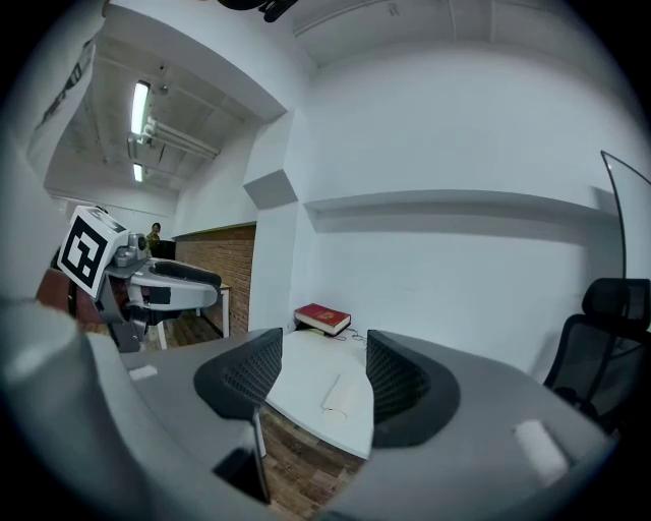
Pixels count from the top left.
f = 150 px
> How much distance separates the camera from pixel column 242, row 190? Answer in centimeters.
130.4 centimeters
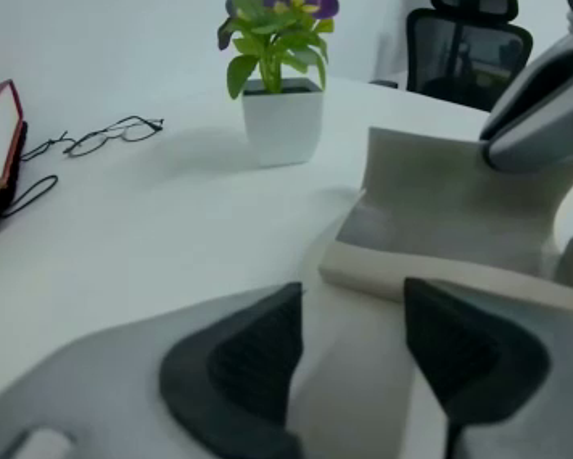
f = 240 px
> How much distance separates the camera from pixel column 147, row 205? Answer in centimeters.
18.6 centimeters
